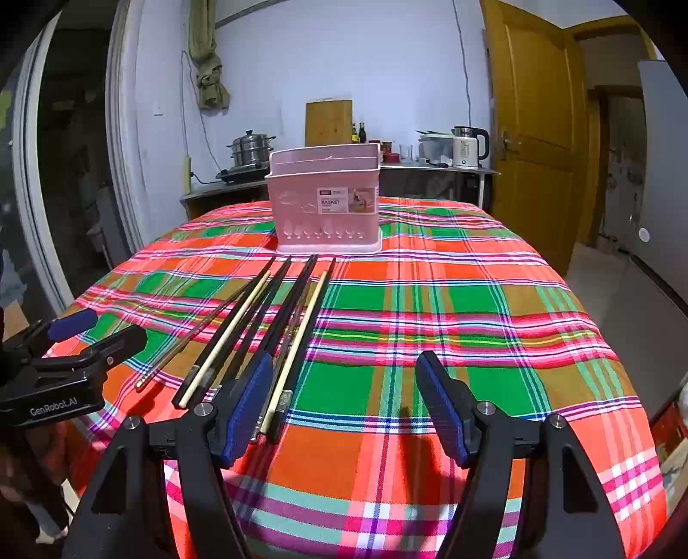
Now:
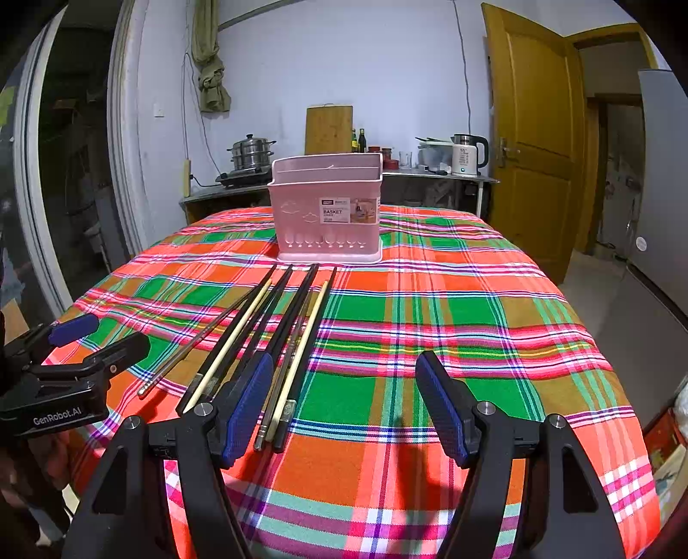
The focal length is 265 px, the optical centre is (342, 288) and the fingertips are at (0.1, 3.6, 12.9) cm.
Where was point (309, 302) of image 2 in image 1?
[307, 292]
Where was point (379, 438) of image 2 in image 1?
[377, 428]
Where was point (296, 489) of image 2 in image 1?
[292, 482]
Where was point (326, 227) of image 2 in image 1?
[324, 217]
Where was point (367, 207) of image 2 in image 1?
[365, 196]
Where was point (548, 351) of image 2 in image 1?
[552, 339]
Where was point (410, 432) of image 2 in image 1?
[409, 423]
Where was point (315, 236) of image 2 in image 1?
[314, 227]
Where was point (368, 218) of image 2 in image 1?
[367, 207]
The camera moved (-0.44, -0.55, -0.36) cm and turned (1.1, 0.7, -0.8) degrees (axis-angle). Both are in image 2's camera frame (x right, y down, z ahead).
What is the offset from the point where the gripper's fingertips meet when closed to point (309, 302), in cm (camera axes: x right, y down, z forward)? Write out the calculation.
Same point in image 1: (307, 292)
Lens distortion: small
Without the rotation = (307, 292) rotated by (-1.1, -0.7, 0.8) degrees = (304, 297)
Parallax in x = 304 - 309 = -5 px, too small to triangulate
Estimated depth: about 26.8 cm
Right of the camera = (x - centre x) * depth / focal length = (309 - 342) * 26.8 / 265 = -3.3 cm
Down from the camera = (y - centre y) * depth / focal length = (302 - 288) * 26.8 / 265 = 1.4 cm
From the fingertips = (right, down, depth) - fingertips = (-3.3, 1.4, 26.8) - (0.1, 3.6, 12.9) = (-3.4, -2.2, 13.9) cm
Between the fingers? no
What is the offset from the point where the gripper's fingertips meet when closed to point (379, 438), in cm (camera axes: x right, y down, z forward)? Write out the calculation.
Same point in image 1: (377, 428)
Lens distortion: too large to triangulate
Estimated depth: about 13.7 cm
Right of the camera: about 2.2 cm
Down from the camera: about 8.8 cm
From the fingertips = (right, down, depth) - fingertips = (2.2, 8.8, 13.7) - (0.1, 3.6, 12.9) = (2.1, 5.2, 0.8) cm
Between the fingers? no
